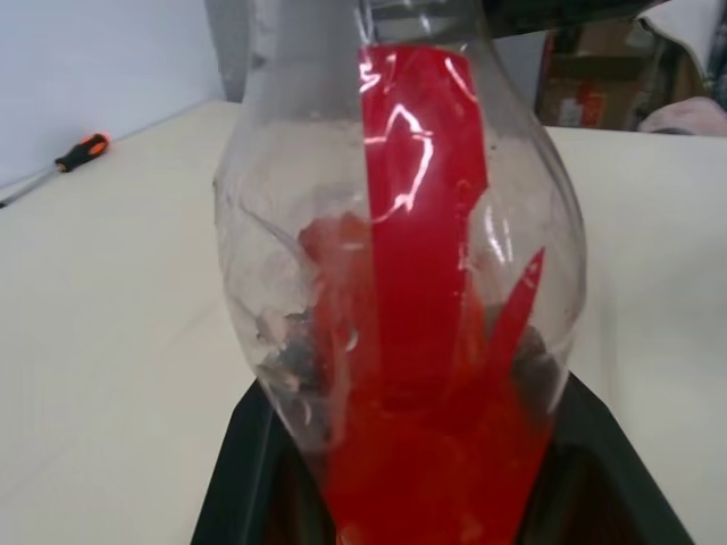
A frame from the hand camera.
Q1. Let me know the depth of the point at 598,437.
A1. It's about 6.7 cm away.

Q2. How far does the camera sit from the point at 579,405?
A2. 7.2 cm, roughly.

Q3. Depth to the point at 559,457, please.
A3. Roughly 6.8 cm.

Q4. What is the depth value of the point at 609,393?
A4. Approximately 24.1 cm.

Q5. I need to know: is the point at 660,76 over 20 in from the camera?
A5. yep

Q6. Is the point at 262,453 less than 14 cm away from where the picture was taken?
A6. yep

